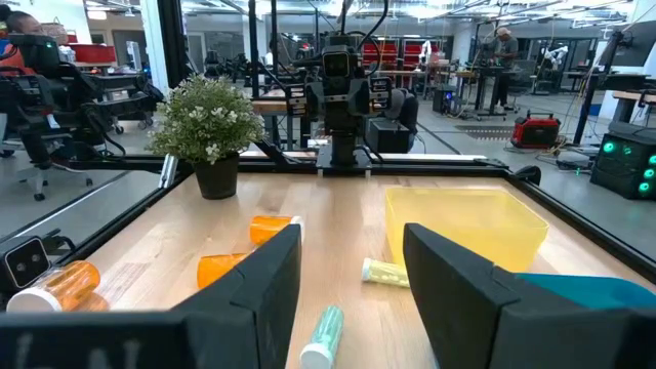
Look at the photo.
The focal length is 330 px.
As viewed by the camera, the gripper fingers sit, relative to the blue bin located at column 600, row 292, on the left.
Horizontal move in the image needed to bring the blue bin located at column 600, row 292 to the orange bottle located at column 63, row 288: left.
